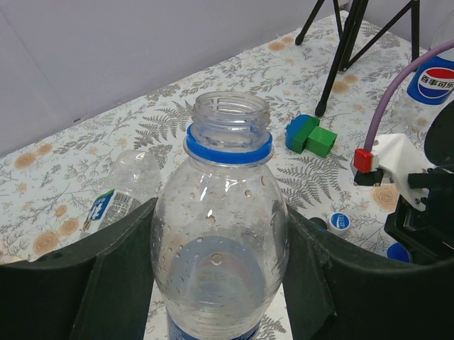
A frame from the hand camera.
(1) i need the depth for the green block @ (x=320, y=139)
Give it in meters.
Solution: around 0.460 meters
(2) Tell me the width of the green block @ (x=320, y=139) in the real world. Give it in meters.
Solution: around 0.041 meters
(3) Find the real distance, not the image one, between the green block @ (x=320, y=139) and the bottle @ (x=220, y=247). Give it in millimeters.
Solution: around 405 millimeters
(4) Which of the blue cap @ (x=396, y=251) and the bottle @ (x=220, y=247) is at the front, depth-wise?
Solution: the bottle
